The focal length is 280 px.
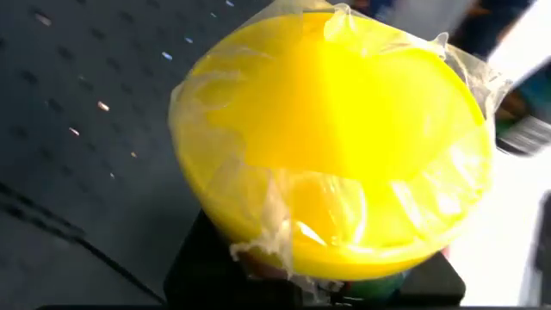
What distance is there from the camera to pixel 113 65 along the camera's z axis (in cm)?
22.1

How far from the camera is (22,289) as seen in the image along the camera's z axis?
0.22 m

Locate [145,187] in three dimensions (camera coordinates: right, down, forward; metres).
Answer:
(-0.127, 0.023, 0.276)

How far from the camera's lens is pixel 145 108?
0.27m

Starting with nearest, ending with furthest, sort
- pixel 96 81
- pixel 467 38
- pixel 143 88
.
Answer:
1. pixel 96 81
2. pixel 143 88
3. pixel 467 38

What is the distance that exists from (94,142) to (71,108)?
0.04 meters

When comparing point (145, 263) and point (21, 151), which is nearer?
point (21, 151)

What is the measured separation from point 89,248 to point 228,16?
0.924 ft

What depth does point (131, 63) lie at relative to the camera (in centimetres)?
23.5

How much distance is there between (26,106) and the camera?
0.18 m

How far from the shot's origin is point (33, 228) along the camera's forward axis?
0.712 ft

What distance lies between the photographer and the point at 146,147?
0.29 m

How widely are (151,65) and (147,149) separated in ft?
0.28

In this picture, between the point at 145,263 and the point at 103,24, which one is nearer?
the point at 103,24

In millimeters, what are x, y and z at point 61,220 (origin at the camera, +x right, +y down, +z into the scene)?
(-176, 46, 234)

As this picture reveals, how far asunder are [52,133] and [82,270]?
11.4 centimetres

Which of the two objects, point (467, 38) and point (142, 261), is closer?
point (142, 261)

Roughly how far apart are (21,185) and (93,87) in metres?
0.08

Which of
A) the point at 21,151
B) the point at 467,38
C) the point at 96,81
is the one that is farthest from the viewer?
the point at 467,38

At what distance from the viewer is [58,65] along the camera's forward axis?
184 mm

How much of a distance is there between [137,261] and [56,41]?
173mm

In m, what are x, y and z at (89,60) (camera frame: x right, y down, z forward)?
(-0.132, -0.073, 0.201)

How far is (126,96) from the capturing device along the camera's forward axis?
0.24 meters
